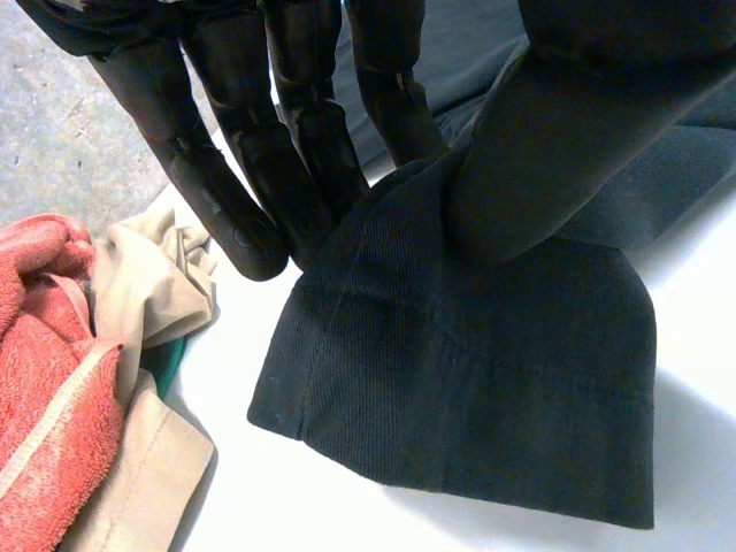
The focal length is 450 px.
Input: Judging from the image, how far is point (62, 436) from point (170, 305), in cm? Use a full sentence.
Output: The distance from point (62, 436) to point (170, 305) is 10.4 centimetres.
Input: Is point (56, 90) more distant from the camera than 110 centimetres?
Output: no
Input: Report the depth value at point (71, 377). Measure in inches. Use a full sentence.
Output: From where the picture was taken, point (71, 377) is about 9.7 inches away.
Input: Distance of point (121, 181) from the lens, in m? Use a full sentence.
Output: From where the picture was taken, point (121, 181) is about 0.582 metres away.
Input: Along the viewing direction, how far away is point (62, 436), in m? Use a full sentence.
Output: Point (62, 436) has a depth from the camera of 0.229 metres.
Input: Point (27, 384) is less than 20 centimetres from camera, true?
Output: no
